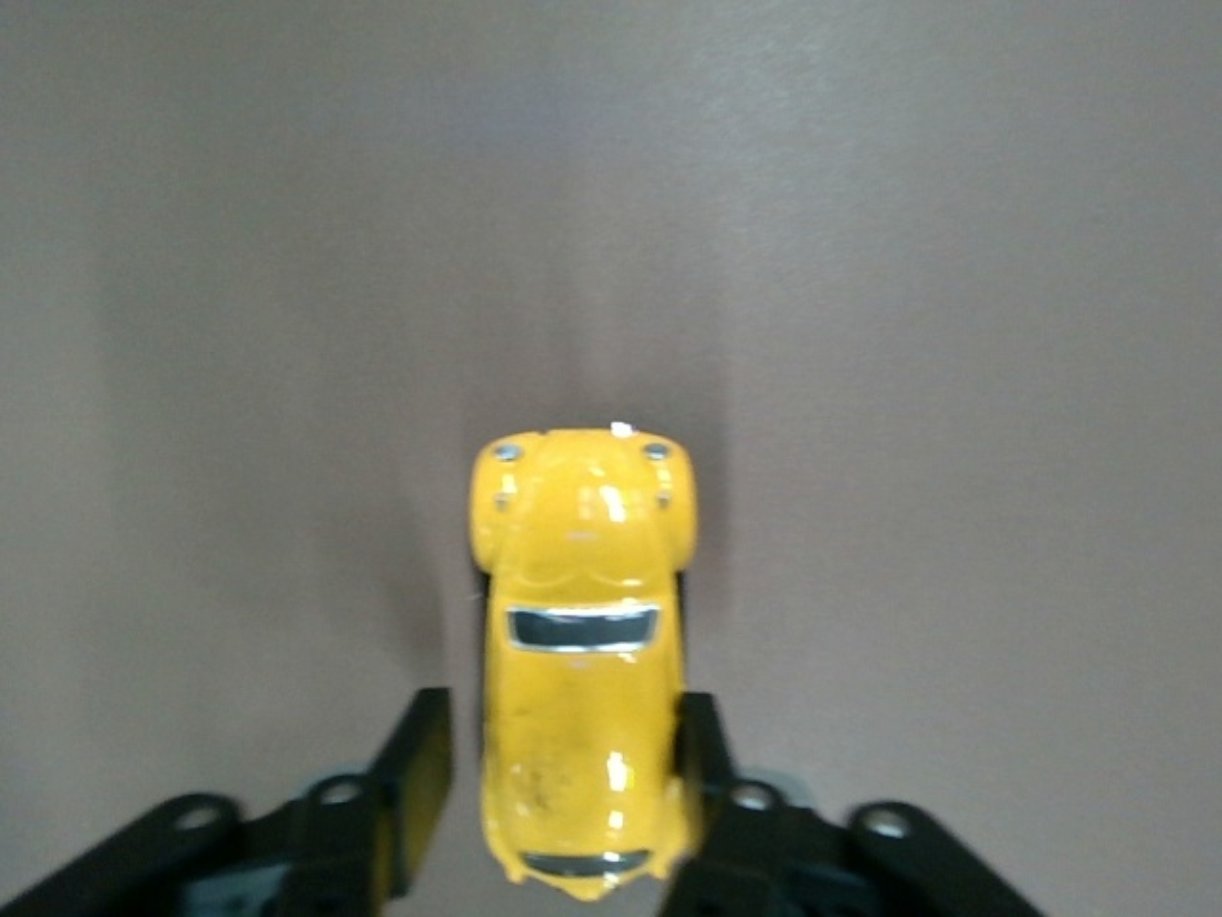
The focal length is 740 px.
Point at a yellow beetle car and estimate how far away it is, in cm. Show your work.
Location: (583, 514)
Endpoints: (485, 661), (682, 661)
Size in pixels = 682 - 485 = 197 px
Real size ≈ 3.7 cm
Depth = focal length × real size / size in pixels = 740 × 3.7 / 197 = 13.9 cm
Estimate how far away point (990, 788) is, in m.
0.17
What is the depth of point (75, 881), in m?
0.10
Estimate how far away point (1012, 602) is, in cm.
17.0
